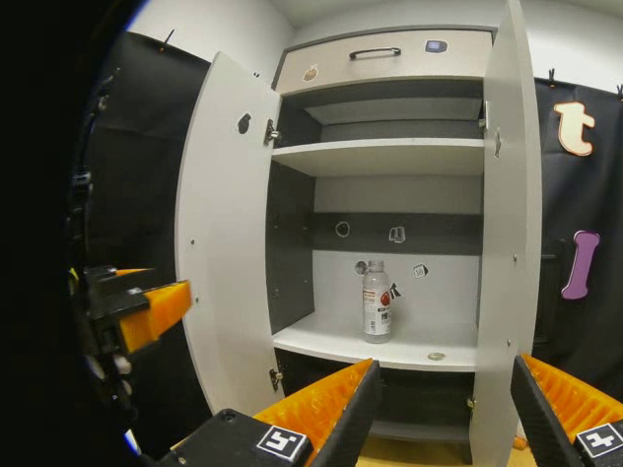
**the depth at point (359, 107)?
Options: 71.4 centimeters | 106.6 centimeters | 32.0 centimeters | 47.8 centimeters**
71.4 centimeters

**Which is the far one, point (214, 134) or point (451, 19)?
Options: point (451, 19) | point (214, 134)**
point (451, 19)

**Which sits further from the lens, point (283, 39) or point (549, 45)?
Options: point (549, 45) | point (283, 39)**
point (283, 39)

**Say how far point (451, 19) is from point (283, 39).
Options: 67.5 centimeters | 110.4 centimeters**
110.4 centimeters

